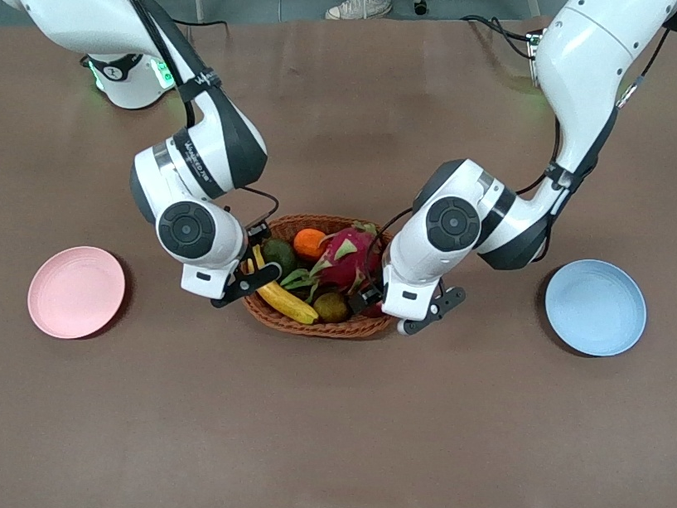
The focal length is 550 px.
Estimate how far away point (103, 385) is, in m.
1.069
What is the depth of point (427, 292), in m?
0.789
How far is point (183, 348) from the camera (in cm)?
109.1
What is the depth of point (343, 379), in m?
1.065
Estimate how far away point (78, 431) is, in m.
1.037
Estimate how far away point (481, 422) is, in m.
1.030
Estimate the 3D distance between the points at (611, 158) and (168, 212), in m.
1.000
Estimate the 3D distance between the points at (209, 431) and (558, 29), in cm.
87.2
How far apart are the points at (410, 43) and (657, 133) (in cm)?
61.3
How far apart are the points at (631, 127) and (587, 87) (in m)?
0.711
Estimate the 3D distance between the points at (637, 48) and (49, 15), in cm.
67.1
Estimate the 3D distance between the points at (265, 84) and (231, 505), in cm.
92.9
